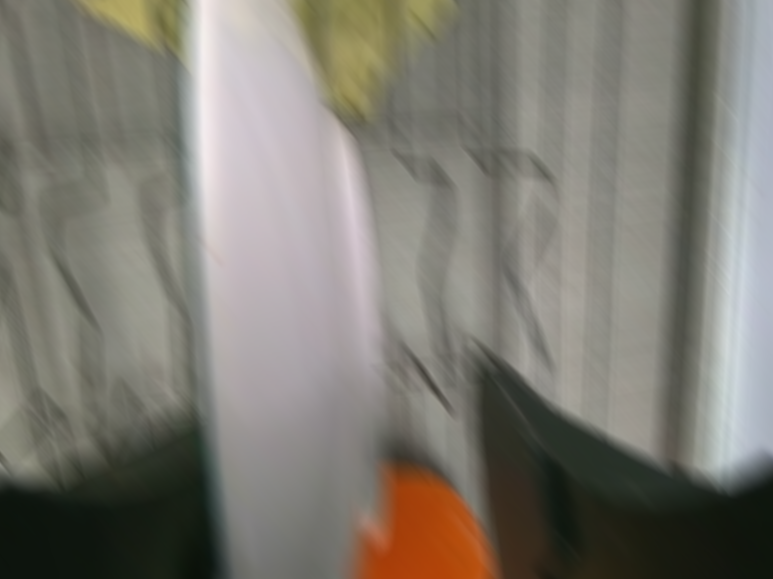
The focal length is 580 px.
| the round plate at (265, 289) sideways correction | Left: 1.2 cm |
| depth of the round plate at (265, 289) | 6.8 cm |
